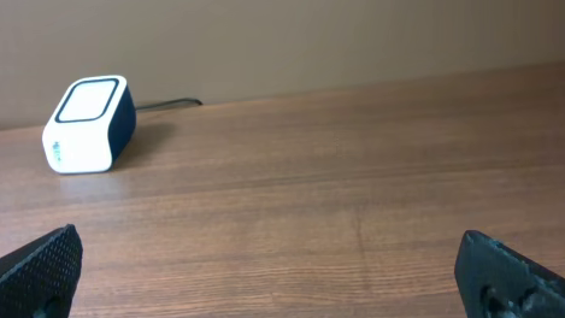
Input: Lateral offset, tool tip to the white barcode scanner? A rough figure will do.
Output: 221mm to the left
